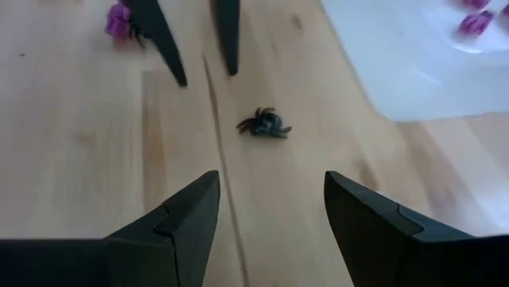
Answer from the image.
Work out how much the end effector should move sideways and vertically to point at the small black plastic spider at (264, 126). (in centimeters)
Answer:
left 0.3cm, up 0.8cm
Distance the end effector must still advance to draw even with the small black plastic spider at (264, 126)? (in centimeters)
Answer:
6.0cm
